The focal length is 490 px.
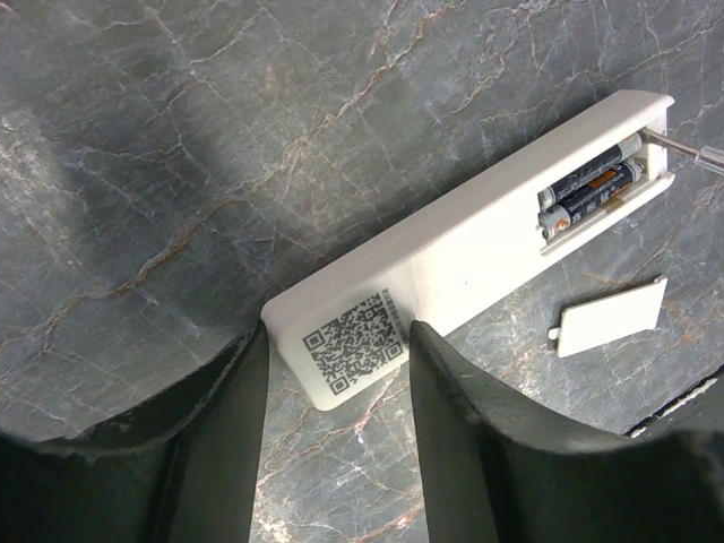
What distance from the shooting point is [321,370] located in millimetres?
141

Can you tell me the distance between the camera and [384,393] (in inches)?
7.24

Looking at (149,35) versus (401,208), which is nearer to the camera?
(149,35)

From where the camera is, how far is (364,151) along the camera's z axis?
0.474 feet

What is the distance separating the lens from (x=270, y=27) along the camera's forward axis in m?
0.121

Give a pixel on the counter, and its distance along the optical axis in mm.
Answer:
(27, 283), 119 mm

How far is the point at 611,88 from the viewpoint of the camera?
0.175 metres

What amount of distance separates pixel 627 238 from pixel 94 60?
0.663 ft

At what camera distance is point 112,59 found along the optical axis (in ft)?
0.360

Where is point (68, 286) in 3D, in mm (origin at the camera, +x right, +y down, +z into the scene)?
(-76, 4, 123)

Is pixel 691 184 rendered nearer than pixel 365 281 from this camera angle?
No

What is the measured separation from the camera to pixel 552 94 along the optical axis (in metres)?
0.165

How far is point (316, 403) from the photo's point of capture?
14.6cm

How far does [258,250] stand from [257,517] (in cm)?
10.6

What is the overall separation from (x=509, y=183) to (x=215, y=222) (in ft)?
0.285

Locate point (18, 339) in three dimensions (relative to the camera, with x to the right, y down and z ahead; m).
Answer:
(-0.090, 0.018, 0.123)

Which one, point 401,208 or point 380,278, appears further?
point 401,208

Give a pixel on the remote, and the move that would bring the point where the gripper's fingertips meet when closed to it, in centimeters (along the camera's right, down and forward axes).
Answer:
(468, 238), offset (3.8, -2.9, -0.5)

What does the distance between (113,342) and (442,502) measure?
97mm
